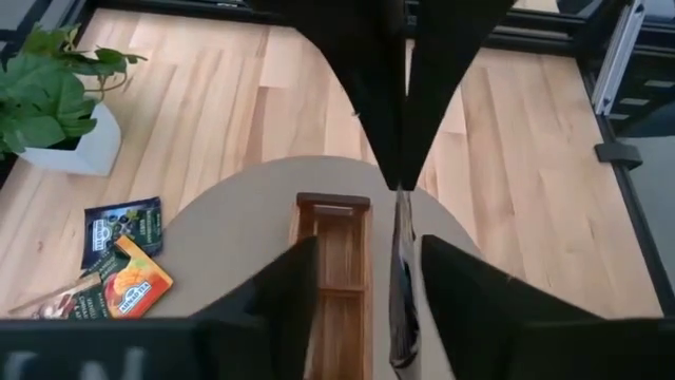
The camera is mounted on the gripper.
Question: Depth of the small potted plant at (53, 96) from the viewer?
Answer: Approx. 27.5 centimeters.

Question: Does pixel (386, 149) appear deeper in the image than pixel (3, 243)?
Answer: Nope.

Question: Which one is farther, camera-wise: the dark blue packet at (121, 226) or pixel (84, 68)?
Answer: The dark blue packet at (121, 226).

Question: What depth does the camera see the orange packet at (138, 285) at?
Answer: Approx. 32.6 centimeters.

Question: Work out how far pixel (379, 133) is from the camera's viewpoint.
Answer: Approx. 11.1 centimeters.

